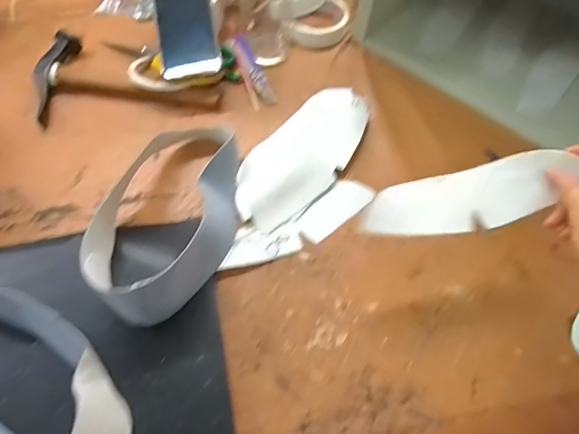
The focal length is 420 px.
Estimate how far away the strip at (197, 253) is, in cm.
43.3
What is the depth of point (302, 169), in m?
0.51
